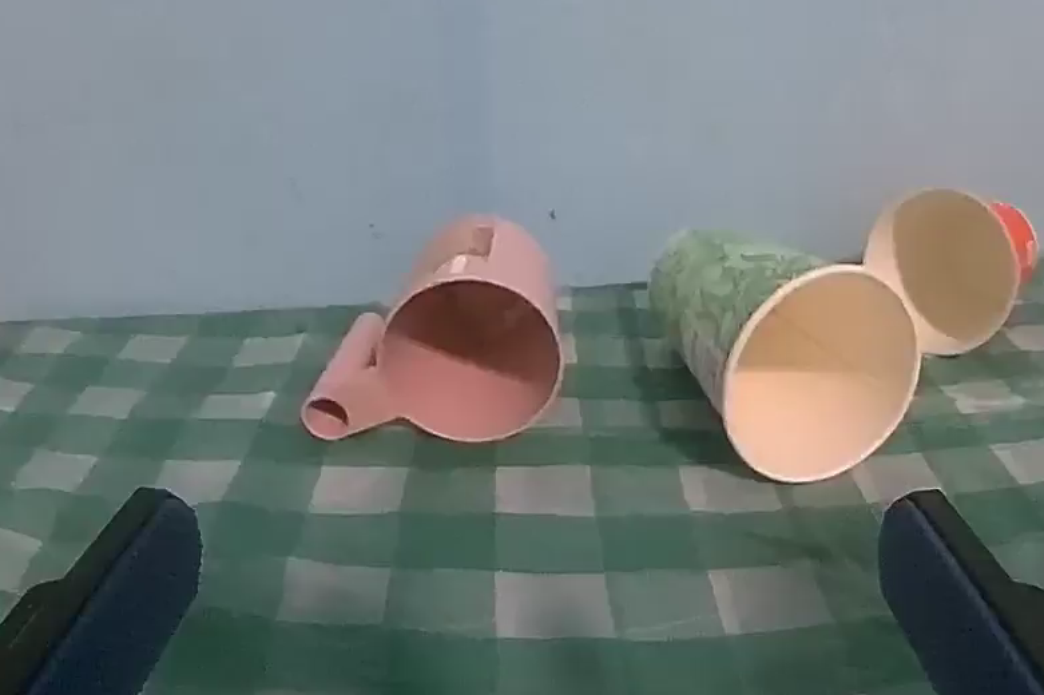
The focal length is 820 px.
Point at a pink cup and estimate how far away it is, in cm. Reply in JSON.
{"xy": [461, 357], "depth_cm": 35.8}
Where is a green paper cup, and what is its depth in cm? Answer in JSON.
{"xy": [804, 352], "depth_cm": 34.3}
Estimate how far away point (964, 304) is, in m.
0.39
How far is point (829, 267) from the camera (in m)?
0.28
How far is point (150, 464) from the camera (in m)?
0.31
